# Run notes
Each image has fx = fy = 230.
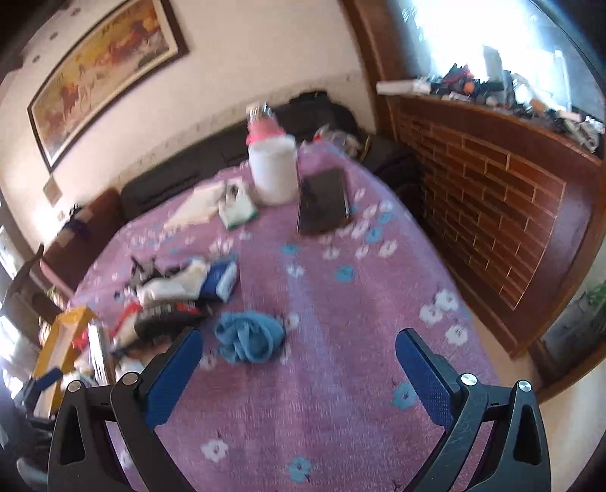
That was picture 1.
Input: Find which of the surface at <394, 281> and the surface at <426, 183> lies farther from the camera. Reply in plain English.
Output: The surface at <426, 183> sits farther back.
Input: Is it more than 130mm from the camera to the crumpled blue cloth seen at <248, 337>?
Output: Yes.
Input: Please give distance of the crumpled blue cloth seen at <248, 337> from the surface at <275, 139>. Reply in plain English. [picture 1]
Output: ~343mm
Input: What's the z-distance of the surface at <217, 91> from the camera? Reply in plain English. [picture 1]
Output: The camera is 1291mm from the surface at <217, 91>.
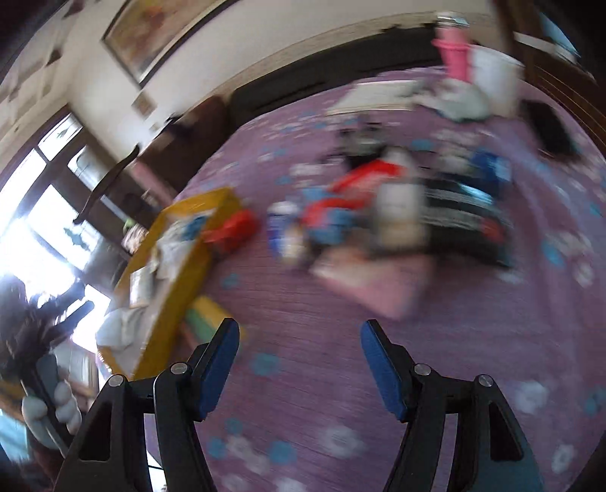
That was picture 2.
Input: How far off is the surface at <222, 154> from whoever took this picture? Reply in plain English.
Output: That's 602mm.
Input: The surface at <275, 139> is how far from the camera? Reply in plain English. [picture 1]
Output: Somewhere near 378mm.
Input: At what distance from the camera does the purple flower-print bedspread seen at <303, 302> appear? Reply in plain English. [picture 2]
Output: Looks like 203mm.
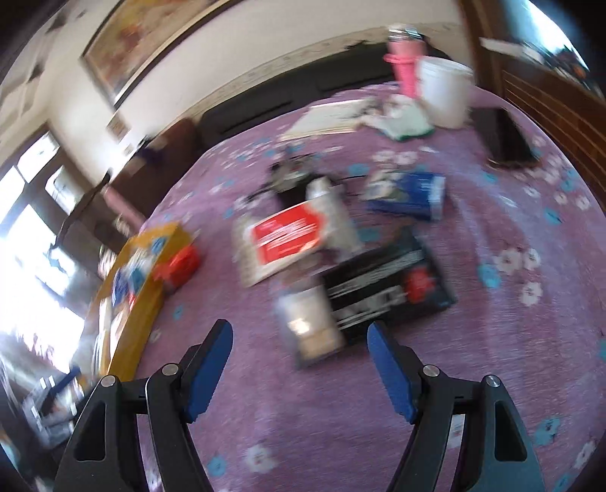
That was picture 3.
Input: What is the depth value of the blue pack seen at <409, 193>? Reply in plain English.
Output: About 192mm from the camera.
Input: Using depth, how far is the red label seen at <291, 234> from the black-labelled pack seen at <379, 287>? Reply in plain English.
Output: Around 98mm, point to point.
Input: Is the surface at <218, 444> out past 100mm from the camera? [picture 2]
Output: Yes.
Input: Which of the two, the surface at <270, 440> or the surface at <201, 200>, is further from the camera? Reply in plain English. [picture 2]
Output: That's the surface at <201, 200>.
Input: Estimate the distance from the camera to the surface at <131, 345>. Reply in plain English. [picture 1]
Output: It's 192mm away.
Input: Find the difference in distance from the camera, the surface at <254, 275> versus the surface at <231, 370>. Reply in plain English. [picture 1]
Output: The gap is 78mm.
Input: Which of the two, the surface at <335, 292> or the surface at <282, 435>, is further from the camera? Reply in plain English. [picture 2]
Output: That's the surface at <335, 292>.
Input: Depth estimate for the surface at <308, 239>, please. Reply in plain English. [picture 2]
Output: Depth: 194mm.
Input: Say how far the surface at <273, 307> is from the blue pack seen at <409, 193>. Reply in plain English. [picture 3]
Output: Straight line: 164mm.
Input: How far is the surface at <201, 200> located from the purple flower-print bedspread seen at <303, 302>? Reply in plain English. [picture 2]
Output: Around 287mm.
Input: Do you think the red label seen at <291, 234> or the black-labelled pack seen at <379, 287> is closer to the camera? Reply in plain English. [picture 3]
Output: The nearer one is the black-labelled pack.
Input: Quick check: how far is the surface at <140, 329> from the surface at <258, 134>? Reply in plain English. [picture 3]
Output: About 578mm.
